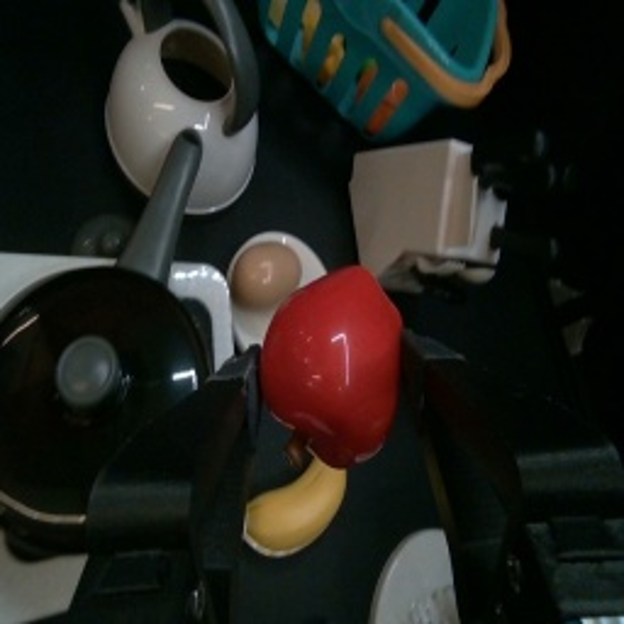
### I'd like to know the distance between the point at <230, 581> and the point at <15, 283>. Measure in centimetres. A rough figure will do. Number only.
23

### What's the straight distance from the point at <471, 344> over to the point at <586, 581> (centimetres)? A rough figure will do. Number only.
44

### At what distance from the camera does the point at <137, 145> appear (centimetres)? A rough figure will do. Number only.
30

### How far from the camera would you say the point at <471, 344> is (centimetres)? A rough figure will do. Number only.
48

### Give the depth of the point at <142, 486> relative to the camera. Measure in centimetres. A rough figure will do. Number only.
7

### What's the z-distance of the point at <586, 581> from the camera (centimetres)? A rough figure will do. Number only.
6

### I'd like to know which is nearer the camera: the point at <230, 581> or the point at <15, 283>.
point at <230, 581>

